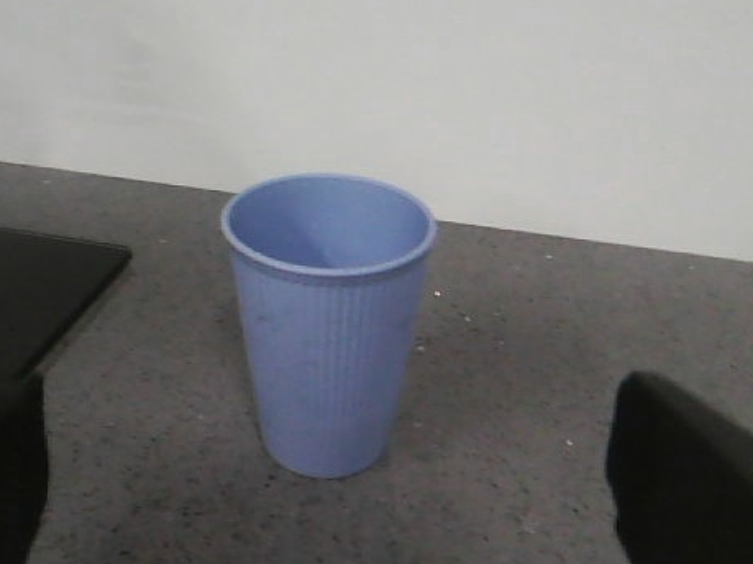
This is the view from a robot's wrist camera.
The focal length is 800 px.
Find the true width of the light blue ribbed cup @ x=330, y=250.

around 6.7 cm

